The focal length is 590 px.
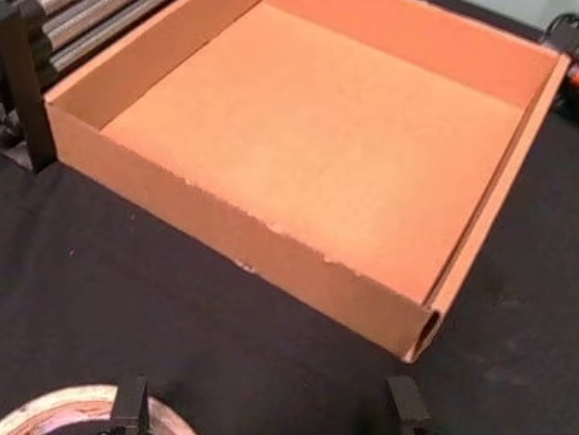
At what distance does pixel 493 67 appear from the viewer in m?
0.352

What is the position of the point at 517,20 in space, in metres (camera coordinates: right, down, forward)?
(0.164, -0.143, 0.436)

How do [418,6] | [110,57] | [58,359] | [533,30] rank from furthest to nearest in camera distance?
[533,30] > [418,6] > [110,57] > [58,359]

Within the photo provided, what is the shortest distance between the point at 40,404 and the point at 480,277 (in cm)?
19.4

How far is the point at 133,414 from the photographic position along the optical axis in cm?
16.1

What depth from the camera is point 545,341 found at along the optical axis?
25.7 centimetres

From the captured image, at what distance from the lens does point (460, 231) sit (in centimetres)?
29.1

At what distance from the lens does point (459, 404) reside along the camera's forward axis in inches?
9.20

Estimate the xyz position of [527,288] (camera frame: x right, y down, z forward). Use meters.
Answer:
(0.108, 0.032, 0.274)

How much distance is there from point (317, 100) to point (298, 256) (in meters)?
0.137

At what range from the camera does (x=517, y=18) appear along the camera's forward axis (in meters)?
0.437

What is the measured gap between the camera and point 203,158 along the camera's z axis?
0.991 feet

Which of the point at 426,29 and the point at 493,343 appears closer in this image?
the point at 493,343

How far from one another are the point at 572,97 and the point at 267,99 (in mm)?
175

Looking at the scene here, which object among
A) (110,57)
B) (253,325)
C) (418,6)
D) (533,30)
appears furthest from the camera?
(533,30)

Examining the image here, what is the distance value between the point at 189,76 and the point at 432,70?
0.151 metres

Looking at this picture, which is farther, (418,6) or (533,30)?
(533,30)

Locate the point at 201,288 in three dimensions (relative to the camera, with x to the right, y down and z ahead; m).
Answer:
(-0.039, 0.031, 0.254)

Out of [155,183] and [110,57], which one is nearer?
[155,183]

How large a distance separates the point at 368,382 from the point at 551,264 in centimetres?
11.3

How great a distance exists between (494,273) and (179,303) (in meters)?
0.145

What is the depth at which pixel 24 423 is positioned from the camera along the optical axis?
0.202 meters

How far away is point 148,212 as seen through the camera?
0.276 meters
